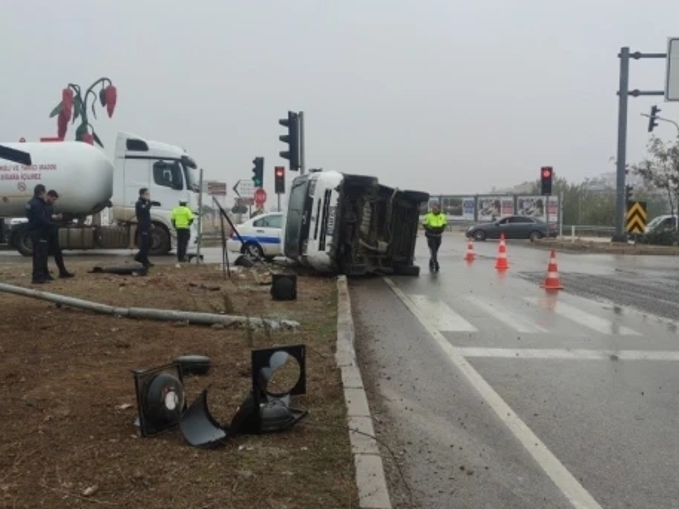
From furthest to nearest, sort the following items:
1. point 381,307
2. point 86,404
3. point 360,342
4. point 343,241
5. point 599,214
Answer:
point 599,214, point 343,241, point 381,307, point 360,342, point 86,404

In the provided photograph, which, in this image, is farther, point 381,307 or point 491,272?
point 491,272

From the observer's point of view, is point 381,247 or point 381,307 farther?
point 381,247

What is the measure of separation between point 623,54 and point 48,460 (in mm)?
28555

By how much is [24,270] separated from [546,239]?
30388 millimetres

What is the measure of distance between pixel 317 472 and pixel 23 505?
1479 millimetres

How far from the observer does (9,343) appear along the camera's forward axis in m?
6.39

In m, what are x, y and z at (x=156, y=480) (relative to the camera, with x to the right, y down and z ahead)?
(-0.93, 1.15, 3.51)

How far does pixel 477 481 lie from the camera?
13.2 feet

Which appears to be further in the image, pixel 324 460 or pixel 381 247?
pixel 381 247

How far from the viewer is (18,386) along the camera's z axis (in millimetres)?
4999

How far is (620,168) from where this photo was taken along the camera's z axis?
28559 mm

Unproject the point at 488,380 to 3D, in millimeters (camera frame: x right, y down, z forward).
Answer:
(1349, 1150, 6333)

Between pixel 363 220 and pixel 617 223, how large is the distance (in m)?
19.0

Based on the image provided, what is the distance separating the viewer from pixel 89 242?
68.6ft

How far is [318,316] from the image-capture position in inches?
361

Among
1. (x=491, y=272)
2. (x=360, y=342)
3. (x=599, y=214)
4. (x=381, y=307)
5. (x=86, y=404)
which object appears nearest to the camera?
(x=86, y=404)

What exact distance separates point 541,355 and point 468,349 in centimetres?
77

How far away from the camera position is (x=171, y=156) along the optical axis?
2114cm

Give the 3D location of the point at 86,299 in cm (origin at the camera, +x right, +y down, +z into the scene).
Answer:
(-354, 63, 965)

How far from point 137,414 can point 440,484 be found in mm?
1969

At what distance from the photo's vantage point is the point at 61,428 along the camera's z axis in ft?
13.8

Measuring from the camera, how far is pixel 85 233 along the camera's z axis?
2094 centimetres
